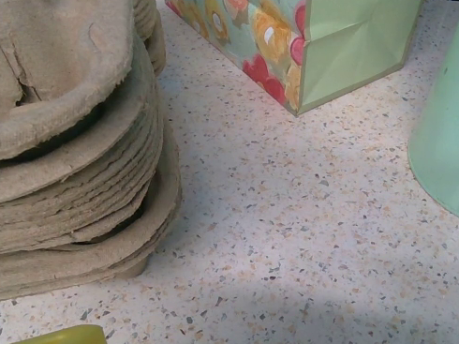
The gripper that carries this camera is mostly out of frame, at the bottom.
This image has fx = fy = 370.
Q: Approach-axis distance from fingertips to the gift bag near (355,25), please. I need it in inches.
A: 7.4 inches.
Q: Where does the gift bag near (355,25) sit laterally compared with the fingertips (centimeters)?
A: 4.4 centimeters to the right.
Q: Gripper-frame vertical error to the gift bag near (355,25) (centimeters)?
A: 7.3 centimeters up.
